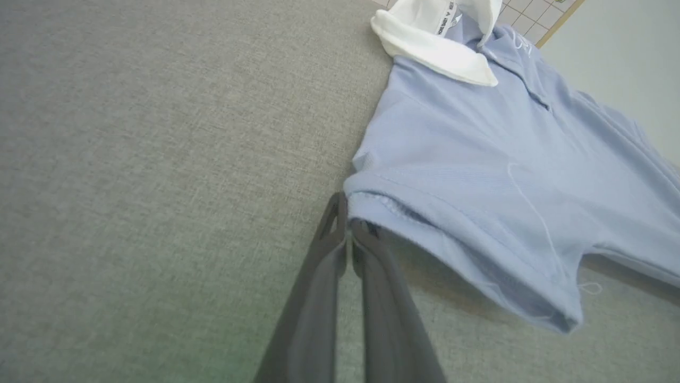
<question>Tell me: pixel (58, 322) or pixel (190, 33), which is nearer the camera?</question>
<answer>Pixel (58, 322)</answer>
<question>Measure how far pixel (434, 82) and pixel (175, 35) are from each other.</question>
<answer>Roughly 7.6 in</answer>
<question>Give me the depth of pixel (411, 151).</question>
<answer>Roughly 6.3 in</answer>
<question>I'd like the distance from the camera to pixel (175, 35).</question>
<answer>Roughly 6.7 in</answer>
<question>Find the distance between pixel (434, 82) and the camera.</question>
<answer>Roughly 8.2 in</answer>
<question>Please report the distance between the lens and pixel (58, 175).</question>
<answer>Roughly 4.2 in</answer>
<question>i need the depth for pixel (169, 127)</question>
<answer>Roughly 5.2 in</answer>
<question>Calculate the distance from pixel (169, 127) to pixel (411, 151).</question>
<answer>Roughly 5.4 in</answer>
